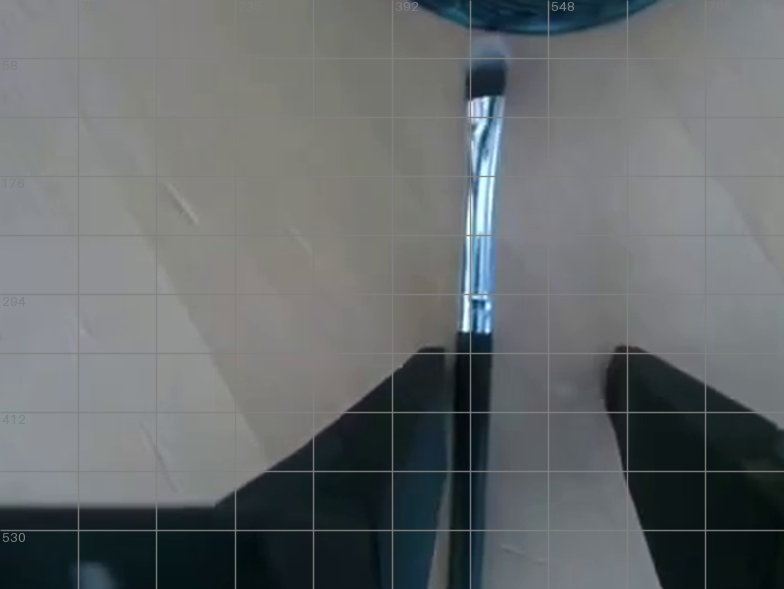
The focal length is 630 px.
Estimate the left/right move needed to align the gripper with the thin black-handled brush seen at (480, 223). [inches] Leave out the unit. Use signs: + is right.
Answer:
-0.3
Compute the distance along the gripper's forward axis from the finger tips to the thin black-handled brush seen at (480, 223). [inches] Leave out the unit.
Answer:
0.3
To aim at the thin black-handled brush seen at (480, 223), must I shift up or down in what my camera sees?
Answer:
up
